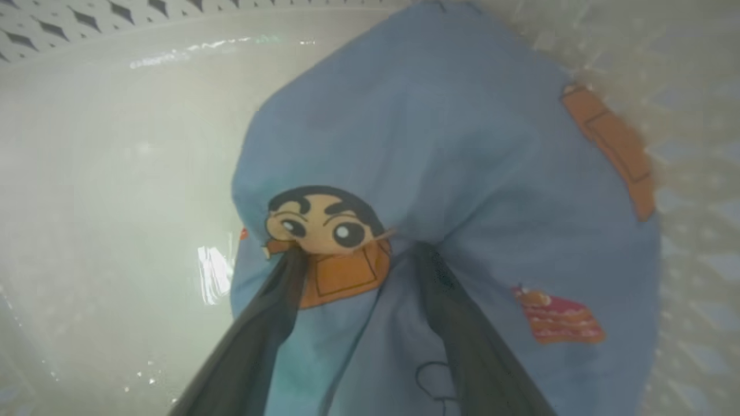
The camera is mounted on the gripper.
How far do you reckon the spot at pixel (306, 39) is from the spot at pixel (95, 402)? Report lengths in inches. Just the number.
9.1
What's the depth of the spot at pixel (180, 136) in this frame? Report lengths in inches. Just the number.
5.3
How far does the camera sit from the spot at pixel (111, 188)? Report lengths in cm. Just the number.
13.7
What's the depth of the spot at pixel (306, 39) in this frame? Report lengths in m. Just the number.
0.118
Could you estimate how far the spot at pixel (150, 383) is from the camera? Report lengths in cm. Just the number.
16.0
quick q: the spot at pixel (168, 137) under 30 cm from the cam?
yes
